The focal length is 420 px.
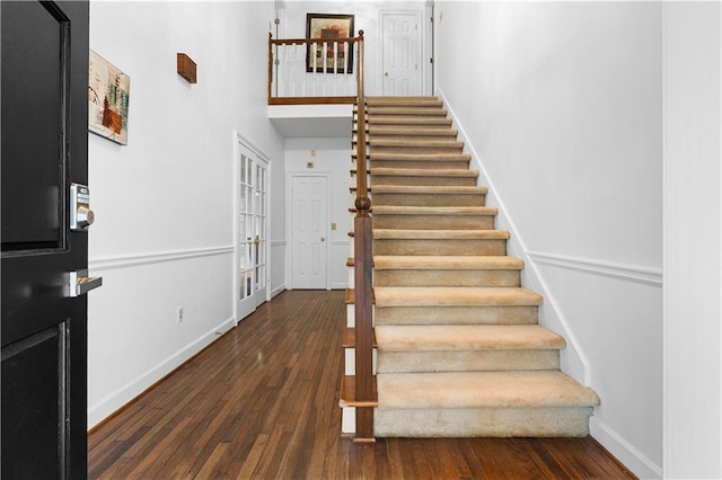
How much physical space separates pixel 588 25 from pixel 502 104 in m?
1.23

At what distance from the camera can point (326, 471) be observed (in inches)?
65.5

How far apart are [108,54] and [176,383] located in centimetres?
192

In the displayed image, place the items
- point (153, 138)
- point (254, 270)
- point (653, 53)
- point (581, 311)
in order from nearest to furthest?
point (653, 53) → point (581, 311) → point (153, 138) → point (254, 270)

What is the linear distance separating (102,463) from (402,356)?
1.39m

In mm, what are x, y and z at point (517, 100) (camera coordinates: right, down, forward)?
(1079, -963, 2934)

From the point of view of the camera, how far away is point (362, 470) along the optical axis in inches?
65.7

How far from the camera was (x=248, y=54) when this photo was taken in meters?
4.94

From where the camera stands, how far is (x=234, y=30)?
4.36m

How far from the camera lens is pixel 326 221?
706 centimetres

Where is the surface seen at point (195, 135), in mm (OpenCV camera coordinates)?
(-1294, -817, 3324)

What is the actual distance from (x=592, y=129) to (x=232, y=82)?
3515 mm

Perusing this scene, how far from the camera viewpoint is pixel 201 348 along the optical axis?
337 cm

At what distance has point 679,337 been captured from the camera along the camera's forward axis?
886 millimetres

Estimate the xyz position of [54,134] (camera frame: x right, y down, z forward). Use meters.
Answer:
(-0.68, -0.24, 0.95)

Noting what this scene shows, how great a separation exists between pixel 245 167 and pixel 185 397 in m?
2.93

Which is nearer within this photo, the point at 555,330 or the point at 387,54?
the point at 555,330

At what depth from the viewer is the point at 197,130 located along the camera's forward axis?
337 centimetres

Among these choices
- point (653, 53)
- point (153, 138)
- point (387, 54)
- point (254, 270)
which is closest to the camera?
point (653, 53)

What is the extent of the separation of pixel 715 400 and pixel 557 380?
1.34 m

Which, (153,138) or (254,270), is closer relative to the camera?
(153,138)

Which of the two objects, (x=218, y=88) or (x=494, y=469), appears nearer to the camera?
(x=494, y=469)

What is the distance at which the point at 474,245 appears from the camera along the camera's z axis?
309cm
